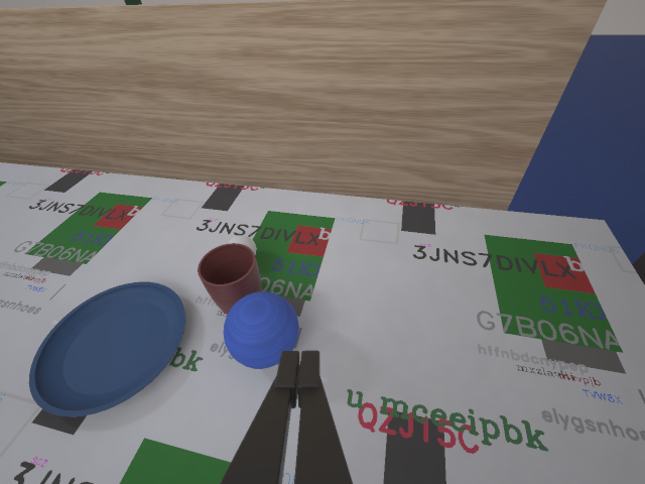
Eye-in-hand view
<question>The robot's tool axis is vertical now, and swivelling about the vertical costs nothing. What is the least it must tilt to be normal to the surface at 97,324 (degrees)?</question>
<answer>1 deg</answer>
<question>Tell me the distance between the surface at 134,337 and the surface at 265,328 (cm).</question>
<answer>16.0cm</answer>
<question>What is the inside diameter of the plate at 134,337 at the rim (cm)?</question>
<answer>12.9cm</answer>
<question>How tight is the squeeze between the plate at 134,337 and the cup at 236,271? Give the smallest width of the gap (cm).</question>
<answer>3.0cm</answer>
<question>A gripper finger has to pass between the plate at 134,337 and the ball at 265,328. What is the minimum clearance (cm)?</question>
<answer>5.1cm</answer>
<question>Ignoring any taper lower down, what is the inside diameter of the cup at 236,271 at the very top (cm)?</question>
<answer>5.1cm</answer>
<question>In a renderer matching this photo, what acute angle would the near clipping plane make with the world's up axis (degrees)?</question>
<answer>45 deg</answer>
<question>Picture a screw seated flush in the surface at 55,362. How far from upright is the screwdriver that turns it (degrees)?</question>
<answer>23 deg</answer>
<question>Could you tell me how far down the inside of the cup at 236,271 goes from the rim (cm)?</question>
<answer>5.1cm</answer>
